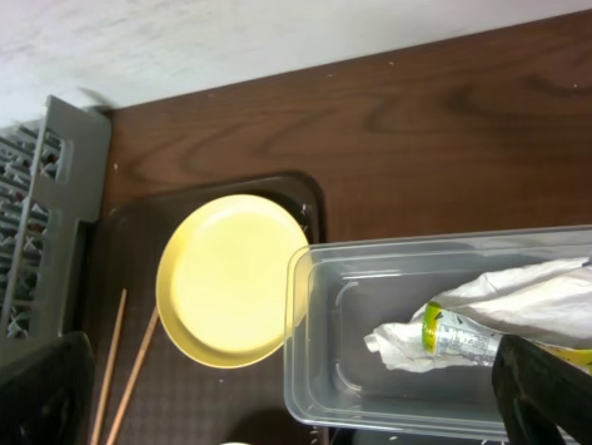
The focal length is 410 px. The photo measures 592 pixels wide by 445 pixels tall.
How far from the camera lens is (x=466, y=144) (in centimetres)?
41.9

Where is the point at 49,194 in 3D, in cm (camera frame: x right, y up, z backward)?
(-29.9, 3.3, -48.4)

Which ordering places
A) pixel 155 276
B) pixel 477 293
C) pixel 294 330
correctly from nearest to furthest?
pixel 294 330 → pixel 477 293 → pixel 155 276

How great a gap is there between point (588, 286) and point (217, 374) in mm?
350

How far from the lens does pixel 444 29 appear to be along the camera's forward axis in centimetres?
45.0

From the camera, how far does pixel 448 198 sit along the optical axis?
0.408m

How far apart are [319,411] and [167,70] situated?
44.1 cm

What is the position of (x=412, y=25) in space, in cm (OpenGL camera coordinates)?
(12.8, 21.6, -44.5)

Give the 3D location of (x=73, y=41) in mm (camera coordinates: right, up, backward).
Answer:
(-262, 212, -468)

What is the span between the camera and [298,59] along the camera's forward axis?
49.8 centimetres

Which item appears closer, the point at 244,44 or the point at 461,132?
the point at 461,132

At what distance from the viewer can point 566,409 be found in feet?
0.234

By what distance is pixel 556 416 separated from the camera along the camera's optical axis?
7.4 centimetres

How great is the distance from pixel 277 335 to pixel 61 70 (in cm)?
43.5

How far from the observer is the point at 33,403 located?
0.242ft

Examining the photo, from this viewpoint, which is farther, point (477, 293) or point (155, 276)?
point (155, 276)

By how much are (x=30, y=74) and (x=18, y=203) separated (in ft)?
0.575

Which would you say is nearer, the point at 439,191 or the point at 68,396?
the point at 68,396

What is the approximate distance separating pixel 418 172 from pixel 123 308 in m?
0.378

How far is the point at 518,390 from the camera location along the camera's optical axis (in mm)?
86

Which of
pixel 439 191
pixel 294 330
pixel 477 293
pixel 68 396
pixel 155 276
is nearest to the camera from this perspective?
pixel 68 396

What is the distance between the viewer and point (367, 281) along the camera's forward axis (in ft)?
1.323

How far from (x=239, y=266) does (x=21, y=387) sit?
384 millimetres
